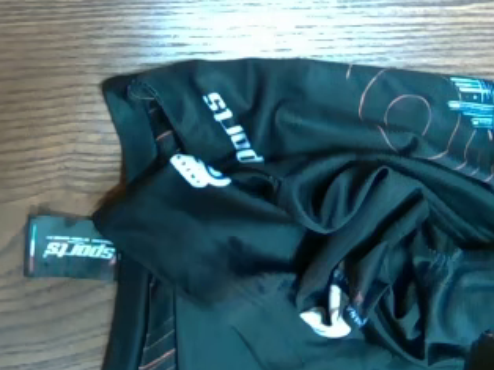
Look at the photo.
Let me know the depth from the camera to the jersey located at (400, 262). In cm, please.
about 26.3 centimetres
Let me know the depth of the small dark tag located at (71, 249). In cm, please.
about 24.4 centimetres
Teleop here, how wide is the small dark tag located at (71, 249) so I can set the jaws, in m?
about 0.041 metres
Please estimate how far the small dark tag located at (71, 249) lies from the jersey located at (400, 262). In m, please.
about 0.165 metres
